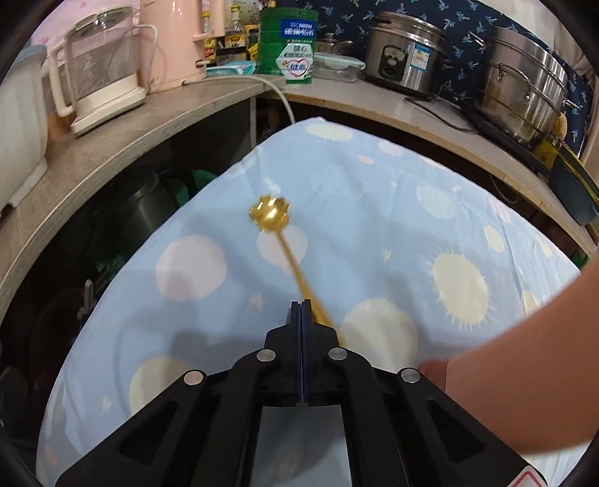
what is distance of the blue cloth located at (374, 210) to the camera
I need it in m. 0.179m.
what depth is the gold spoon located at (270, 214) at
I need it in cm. 15.4cm.
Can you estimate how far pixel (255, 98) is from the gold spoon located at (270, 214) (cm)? 36.5cm.
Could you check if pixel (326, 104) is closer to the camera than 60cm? Yes.
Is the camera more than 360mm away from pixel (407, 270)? No.
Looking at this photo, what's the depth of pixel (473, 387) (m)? 0.063m.
